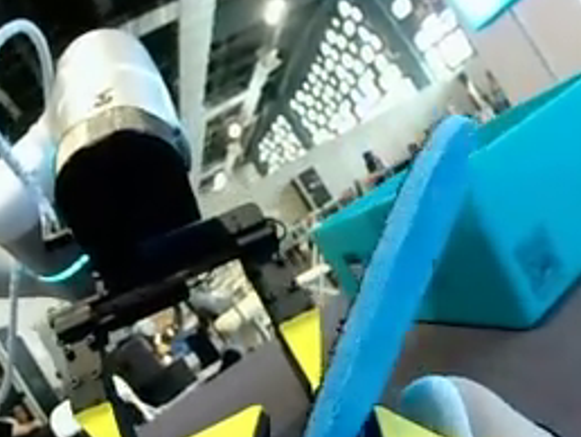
- depth excess of pixel (431, 314) over pixel (489, 284): 11.1cm
- nearer to lens (pixel (361, 147) / pixel (260, 266)): pixel (260, 266)
- pixel (456, 311) range from camera: 41.7cm
- which farther pixel (251, 163) or pixel (476, 73): pixel (251, 163)
